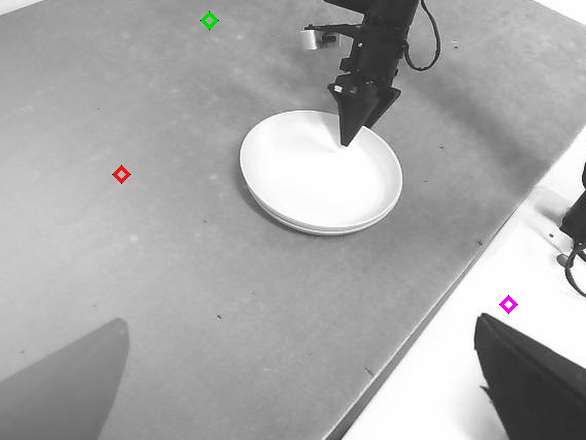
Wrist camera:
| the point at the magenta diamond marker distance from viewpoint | 51.6 cm. |
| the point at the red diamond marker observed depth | 58.2 cm. |
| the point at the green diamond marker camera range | 79.5 cm. |
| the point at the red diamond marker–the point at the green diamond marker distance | 35.9 cm. |
